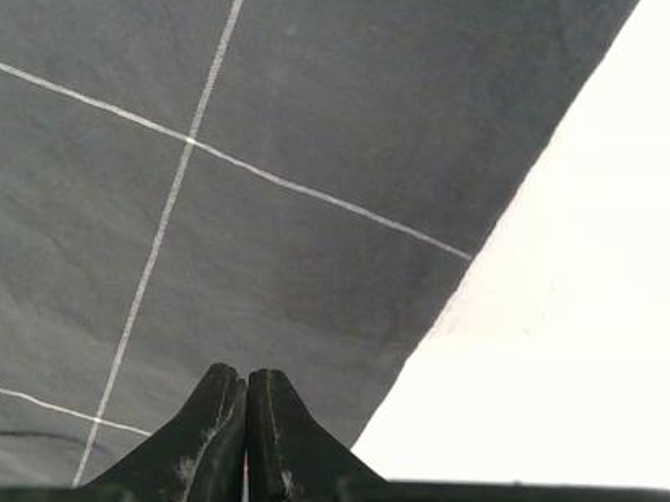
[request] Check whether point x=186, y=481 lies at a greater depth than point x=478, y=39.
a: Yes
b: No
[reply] b: No
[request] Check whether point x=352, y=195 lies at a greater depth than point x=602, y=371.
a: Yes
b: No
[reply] b: No
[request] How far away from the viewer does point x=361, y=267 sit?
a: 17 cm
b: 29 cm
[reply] a: 17 cm
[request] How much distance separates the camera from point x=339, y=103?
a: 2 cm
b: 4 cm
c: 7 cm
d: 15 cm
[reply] d: 15 cm
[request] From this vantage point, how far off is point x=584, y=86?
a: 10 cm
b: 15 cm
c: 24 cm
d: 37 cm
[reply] b: 15 cm
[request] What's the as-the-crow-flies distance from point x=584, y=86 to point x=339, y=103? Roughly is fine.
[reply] 5 cm
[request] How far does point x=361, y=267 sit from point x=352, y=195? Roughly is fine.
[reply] 2 cm
